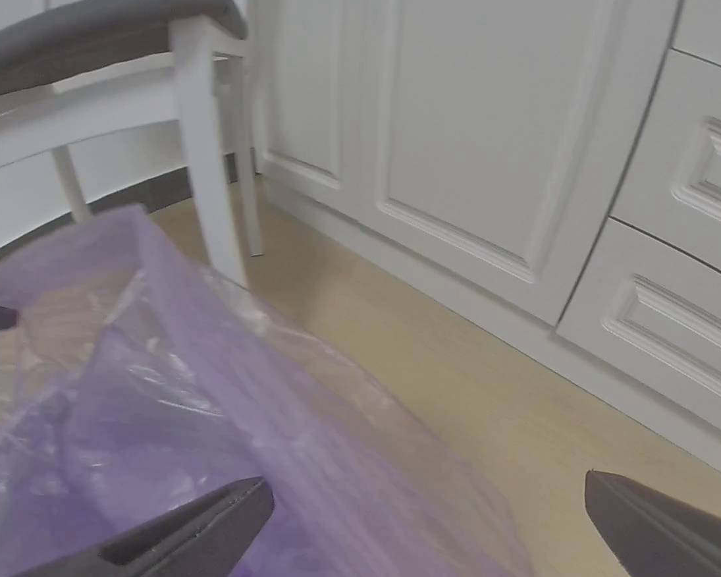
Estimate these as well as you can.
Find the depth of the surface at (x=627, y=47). 22.2 cm
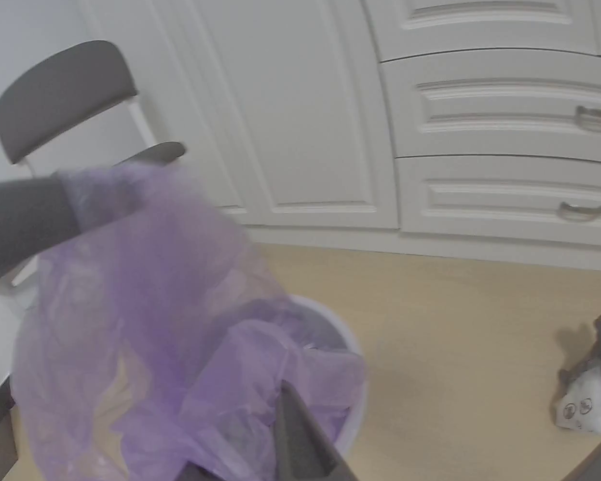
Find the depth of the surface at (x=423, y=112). 41.3 cm
